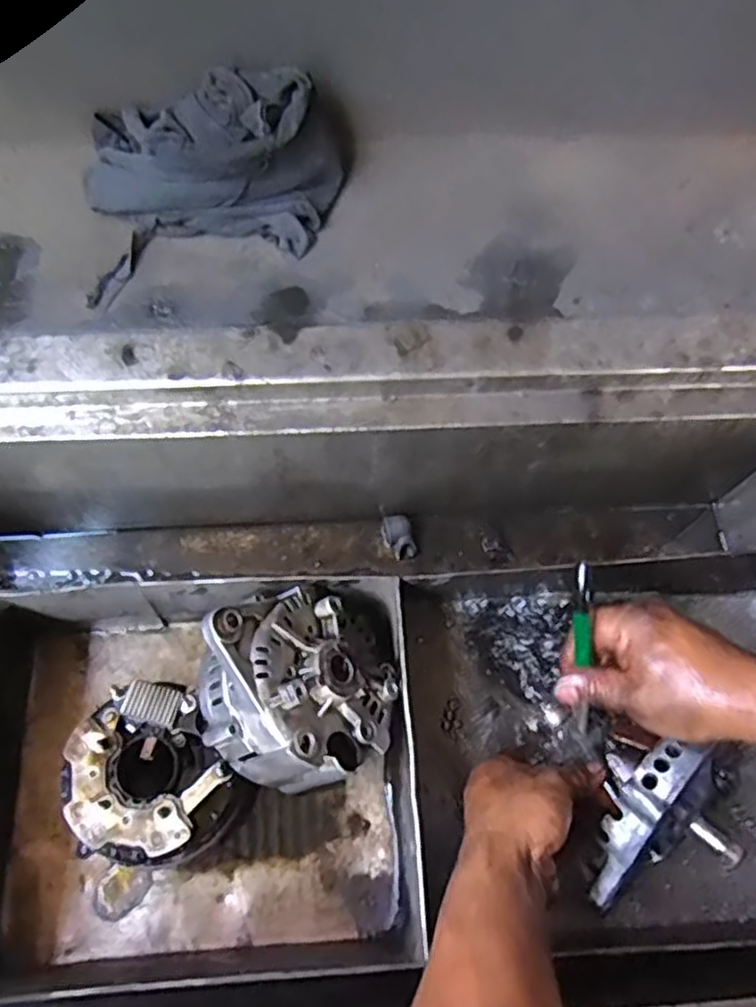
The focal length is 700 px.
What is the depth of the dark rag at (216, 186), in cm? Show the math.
Edges: (83, 183), (345, 183)
Actual size ~ 20.0 cm
Size in the image = 345 - 83 = 262 px
Distance from the camera = focal length * actual size / size in the image = 700 * 20.0 / 262 = 53.4 cm
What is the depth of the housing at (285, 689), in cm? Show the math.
Edges: (298, 585), (298, 794)
Actual size ~ 15.9 cm
Size in the image = 794 - 585 = 209 px
Distance from the camera = focal length * actual size / size in the image = 700 * 15.9 / 209 = 53.3 cm
